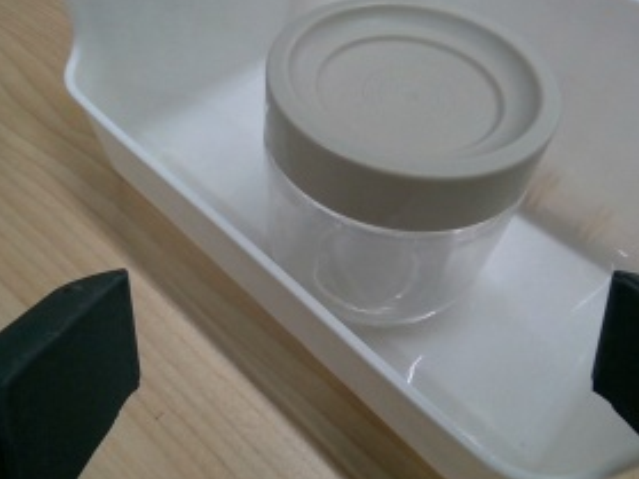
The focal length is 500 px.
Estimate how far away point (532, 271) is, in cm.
20.7
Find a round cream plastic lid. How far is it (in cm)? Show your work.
Pixel: (413, 97)
Edges: (267, 80), (540, 149)
Size in pixels = √((540 − 267)² + (149 − 80)²) = 282 px
Real size ≈ 6.9 cm
Depth = focal length × real size / size in pixels = 500 × 6.9 / 282 = 12.2 cm
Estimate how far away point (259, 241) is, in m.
0.210
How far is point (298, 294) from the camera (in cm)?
13.7
